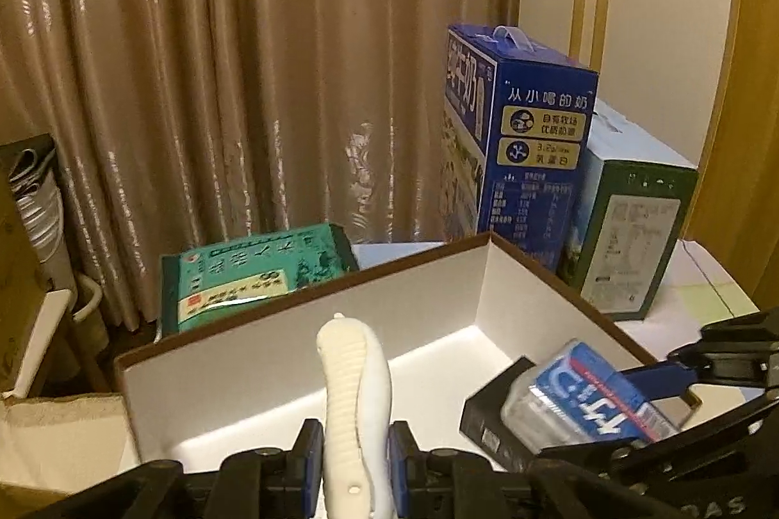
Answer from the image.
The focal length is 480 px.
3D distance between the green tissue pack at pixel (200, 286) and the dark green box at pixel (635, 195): 17 inches
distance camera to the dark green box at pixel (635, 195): 15 inches
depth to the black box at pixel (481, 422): 14 inches
